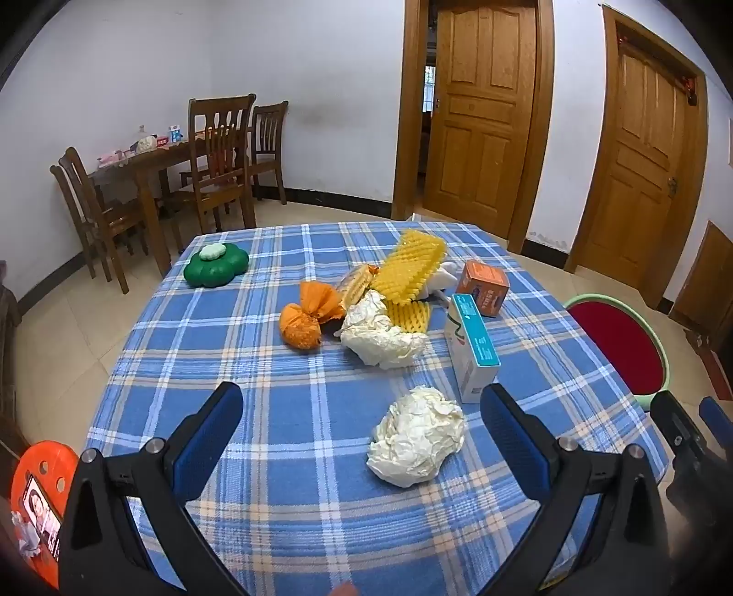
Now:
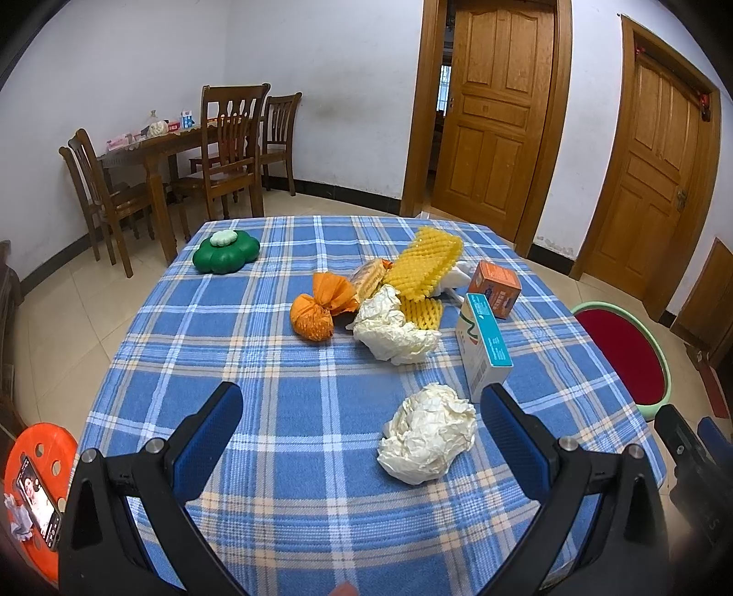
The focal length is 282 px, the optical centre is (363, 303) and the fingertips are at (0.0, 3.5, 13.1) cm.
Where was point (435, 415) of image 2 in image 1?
[421, 418]
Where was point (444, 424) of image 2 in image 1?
[430, 427]
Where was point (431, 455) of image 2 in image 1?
[418, 457]
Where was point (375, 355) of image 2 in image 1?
[363, 360]
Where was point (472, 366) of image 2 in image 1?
[460, 367]
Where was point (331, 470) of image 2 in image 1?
[323, 475]
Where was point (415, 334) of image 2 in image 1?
[401, 338]
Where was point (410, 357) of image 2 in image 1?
[397, 361]
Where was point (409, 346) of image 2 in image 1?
[395, 350]
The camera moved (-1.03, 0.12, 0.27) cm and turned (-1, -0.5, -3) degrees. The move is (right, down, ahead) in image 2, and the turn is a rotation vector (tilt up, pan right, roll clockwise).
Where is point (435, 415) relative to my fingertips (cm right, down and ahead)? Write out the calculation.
In image 1: (421, 418)
Lens distortion: too large to triangulate
Depth by eye ~ 15.3 cm
Right of the camera ~ 4.3 cm
Down from the camera ~ 6.6 cm
Offset = (right, down, depth) - fingertips = (4.3, 6.6, 15.3) - (0.0, 3.5, 13.1) = (4.3, 3.1, 2.2) cm
Between the fingers? no
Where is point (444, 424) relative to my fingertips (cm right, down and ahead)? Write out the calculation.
In image 1: (430, 427)
Lens distortion: too large to triangulate
Depth by eye ~ 14.5 cm
Right of the camera ~ 4.6 cm
Down from the camera ~ 6.9 cm
Offset = (right, down, depth) - fingertips = (4.6, 6.9, 14.5) - (0.0, 3.5, 13.1) = (4.6, 3.4, 1.4) cm
Between the fingers? no
